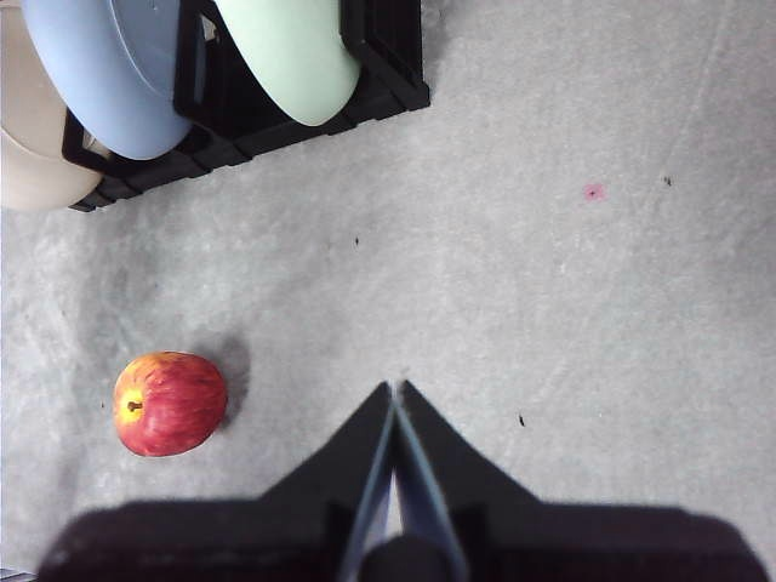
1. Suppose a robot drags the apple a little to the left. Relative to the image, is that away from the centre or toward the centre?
Away from the centre
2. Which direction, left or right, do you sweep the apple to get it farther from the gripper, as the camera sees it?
Left
